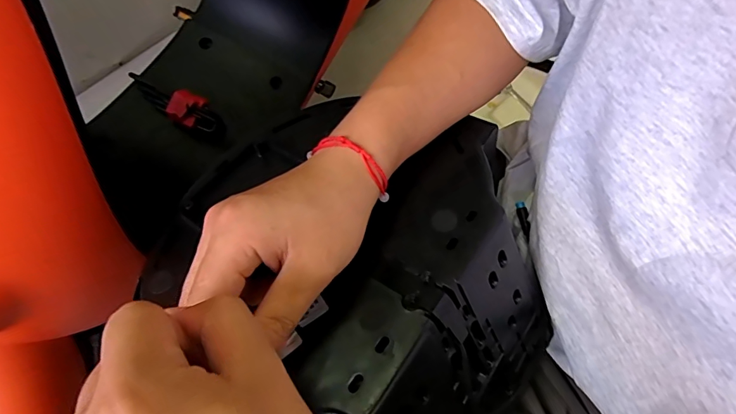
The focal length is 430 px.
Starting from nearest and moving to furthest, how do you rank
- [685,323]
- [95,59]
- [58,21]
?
1. [685,323]
2. [58,21]
3. [95,59]

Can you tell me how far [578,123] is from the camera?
274mm

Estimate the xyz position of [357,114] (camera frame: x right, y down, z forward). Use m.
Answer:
(-0.006, -0.056, 0.265)

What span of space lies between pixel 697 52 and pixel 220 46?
2.413ft

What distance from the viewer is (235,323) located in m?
0.161

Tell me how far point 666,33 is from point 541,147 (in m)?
0.189

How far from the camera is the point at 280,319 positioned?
0.208 m

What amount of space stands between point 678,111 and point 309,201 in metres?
0.187

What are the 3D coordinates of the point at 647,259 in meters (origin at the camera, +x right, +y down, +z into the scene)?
(0.155, 0.029, 0.240)

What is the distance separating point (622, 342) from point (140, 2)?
4.220ft

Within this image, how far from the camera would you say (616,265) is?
0.271m

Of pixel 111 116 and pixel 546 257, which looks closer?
pixel 546 257

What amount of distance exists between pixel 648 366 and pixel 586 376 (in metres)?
0.043

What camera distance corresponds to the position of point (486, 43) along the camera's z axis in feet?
0.966

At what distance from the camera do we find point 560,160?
0.294m

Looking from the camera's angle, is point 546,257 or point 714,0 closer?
point 714,0

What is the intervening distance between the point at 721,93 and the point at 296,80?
0.676 m

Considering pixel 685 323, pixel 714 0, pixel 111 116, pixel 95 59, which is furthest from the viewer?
pixel 95 59

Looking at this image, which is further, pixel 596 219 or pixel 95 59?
pixel 95 59

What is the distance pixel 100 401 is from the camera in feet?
0.397

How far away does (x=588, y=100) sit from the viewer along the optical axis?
259 mm

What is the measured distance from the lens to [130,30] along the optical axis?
114.4 cm

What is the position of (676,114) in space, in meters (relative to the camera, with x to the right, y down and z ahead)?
(0.152, -0.045, 0.214)
